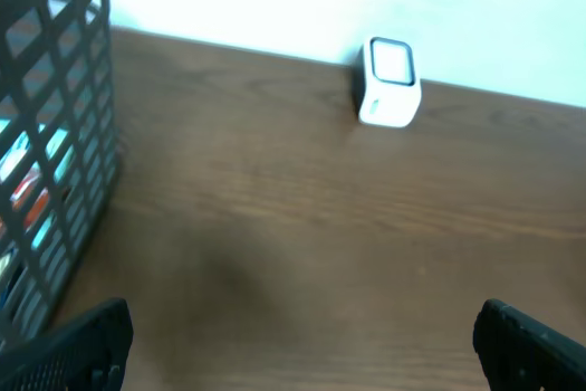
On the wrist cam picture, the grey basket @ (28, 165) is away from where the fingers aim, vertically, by 1 mm up.
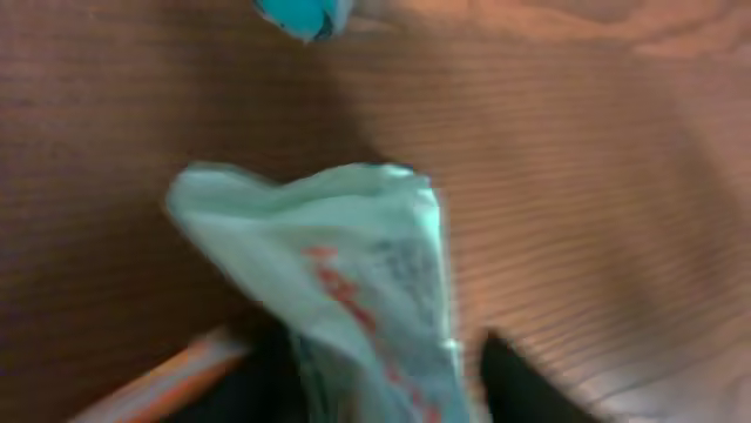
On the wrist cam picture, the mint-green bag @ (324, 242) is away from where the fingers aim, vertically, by 25 mm up.
